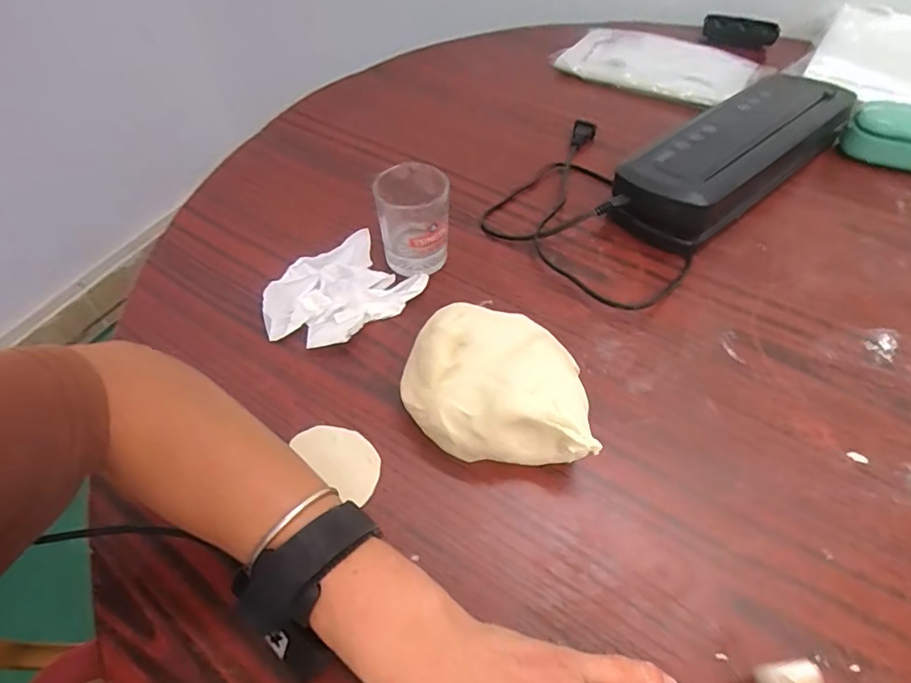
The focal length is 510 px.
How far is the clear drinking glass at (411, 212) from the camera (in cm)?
47.1
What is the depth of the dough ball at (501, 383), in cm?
38.1
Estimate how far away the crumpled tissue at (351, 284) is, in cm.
46.5
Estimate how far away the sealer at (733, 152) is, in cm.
55.7
